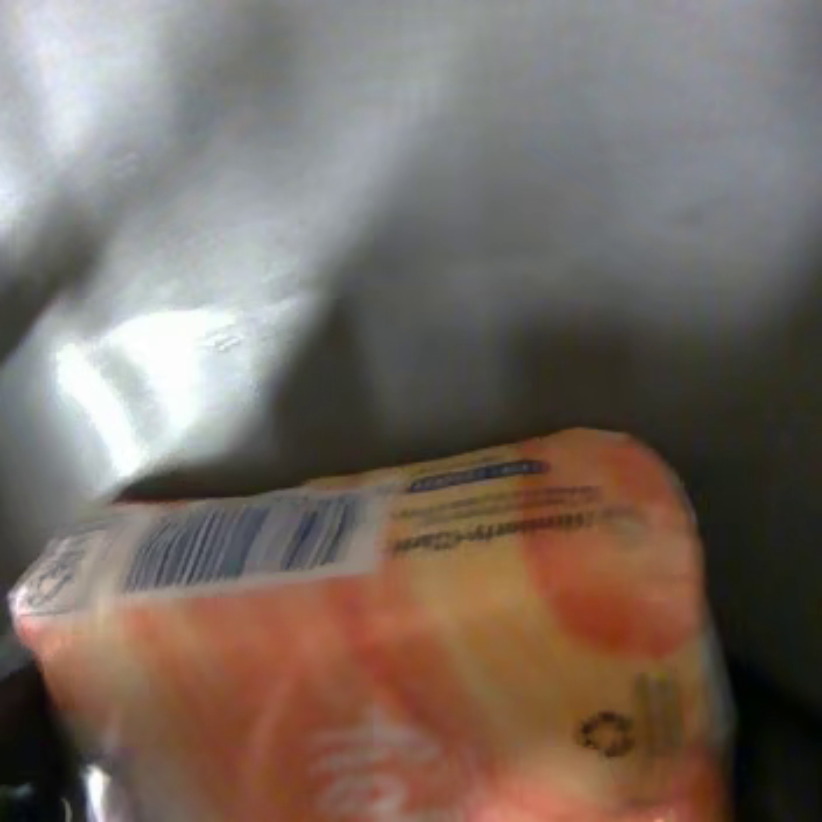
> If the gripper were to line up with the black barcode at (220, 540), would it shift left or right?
left
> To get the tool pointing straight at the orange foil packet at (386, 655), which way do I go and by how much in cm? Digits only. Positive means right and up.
(+0.2, +2.5)
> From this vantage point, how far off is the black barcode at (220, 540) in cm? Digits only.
7.8
